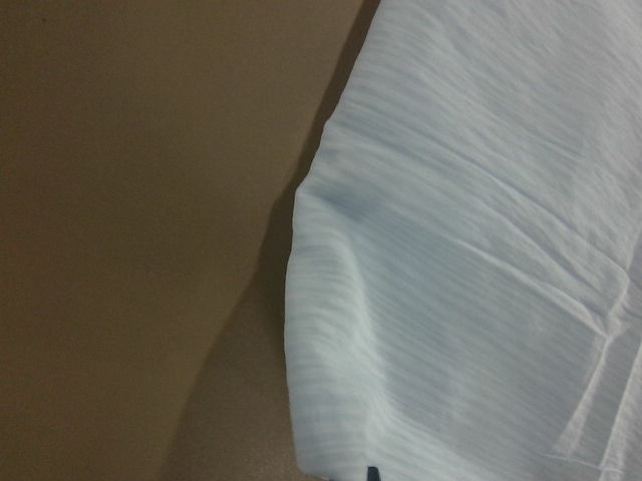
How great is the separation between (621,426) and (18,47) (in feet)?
1.025

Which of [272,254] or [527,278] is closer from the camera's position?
[272,254]

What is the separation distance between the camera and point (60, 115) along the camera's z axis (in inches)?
6.64

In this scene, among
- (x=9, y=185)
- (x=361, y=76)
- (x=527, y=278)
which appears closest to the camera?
(x=9, y=185)

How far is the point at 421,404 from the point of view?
205mm

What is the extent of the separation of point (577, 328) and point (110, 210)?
0.212 meters

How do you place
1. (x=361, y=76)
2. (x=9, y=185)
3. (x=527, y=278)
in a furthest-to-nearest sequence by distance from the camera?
(x=527, y=278), (x=361, y=76), (x=9, y=185)

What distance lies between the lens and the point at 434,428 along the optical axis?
208 millimetres

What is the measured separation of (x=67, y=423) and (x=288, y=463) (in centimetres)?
8.8

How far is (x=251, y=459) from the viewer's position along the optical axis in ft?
0.632

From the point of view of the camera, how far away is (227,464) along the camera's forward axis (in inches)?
7.50

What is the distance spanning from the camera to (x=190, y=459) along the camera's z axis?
0.613 feet

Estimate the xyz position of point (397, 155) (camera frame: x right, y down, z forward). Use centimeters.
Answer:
(3.2, -3.6, 19.4)

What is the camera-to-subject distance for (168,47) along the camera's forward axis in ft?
0.577

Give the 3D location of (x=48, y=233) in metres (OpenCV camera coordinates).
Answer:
(-0.100, -0.003, 0.170)

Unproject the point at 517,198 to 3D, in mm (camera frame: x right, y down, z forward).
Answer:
(88, -20, 210)

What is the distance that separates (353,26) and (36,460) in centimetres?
21.0

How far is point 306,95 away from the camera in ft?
0.621

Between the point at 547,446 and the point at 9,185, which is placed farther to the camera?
the point at 547,446

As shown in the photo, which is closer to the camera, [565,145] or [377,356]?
[377,356]

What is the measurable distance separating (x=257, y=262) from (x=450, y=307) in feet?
0.285

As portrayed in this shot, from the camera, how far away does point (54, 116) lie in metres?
0.168

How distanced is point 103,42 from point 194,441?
15.7 cm
